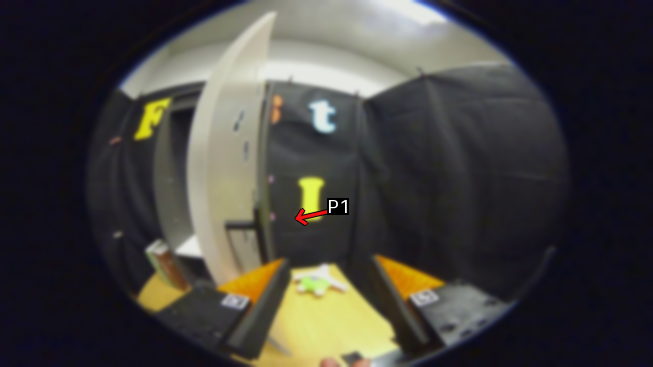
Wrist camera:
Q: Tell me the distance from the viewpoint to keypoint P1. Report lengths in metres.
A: 1.13
